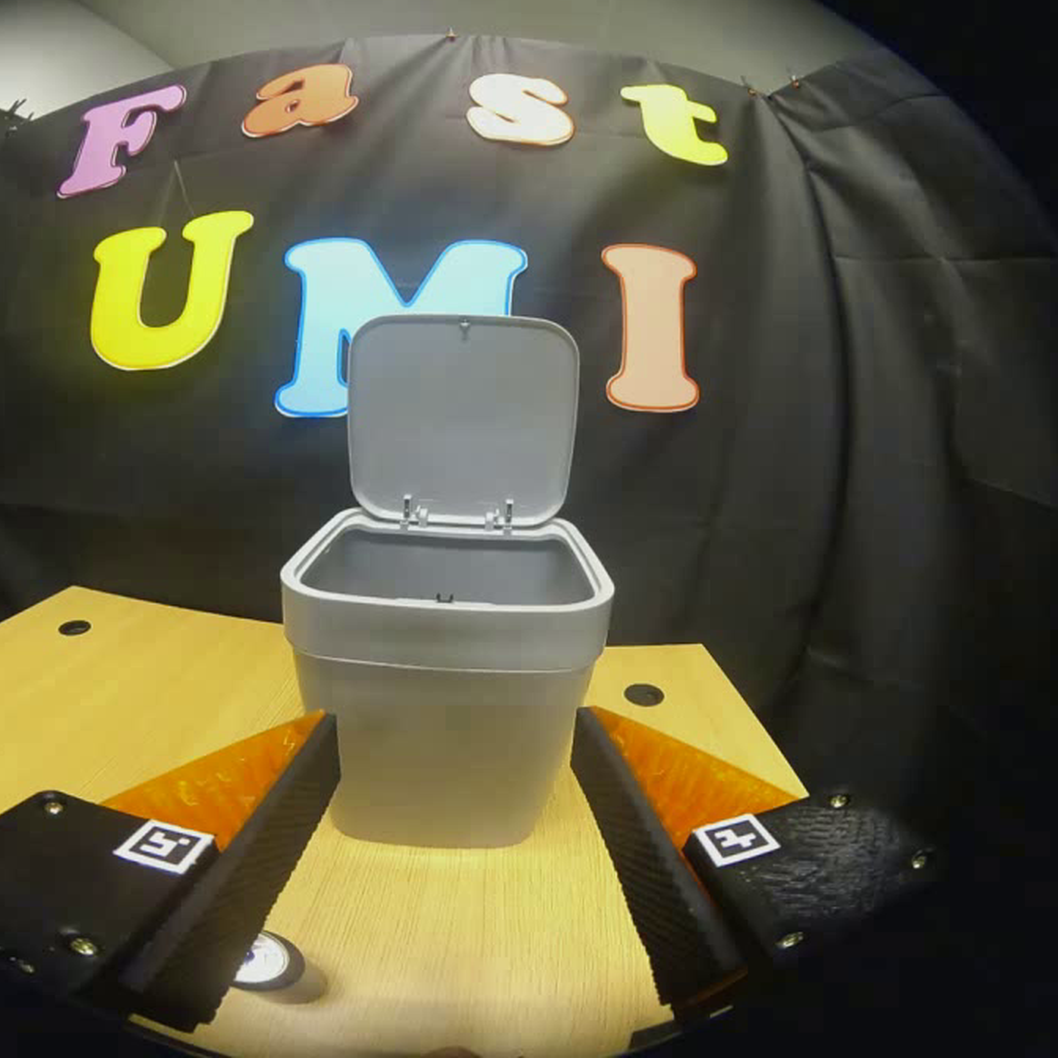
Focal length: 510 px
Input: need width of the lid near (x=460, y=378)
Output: Approx. 18.7 cm.
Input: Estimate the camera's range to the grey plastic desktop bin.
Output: Approx. 45.6 cm.
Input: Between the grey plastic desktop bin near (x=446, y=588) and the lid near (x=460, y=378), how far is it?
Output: Approx. 21.1 cm.
